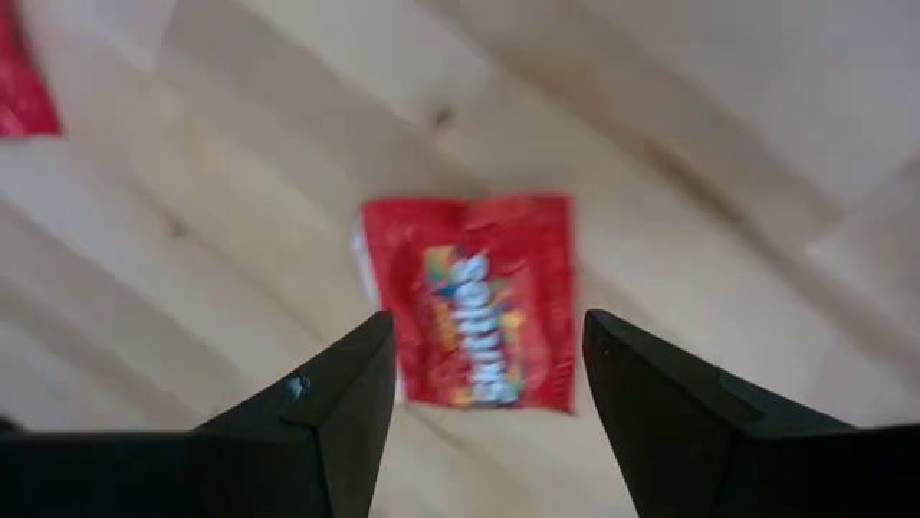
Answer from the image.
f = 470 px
The red packet seen at (467, 259) sits 51 millimetres from the gripper's fingertips.
